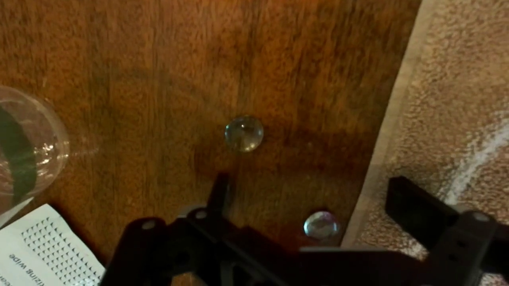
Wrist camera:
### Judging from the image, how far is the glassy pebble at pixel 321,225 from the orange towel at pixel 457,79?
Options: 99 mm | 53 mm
99 mm

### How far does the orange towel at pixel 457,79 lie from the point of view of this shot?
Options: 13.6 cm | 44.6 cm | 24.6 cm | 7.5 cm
13.6 cm

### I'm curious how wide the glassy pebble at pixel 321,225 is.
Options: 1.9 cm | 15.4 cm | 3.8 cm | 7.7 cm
1.9 cm

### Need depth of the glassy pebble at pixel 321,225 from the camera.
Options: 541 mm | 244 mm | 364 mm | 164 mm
164 mm

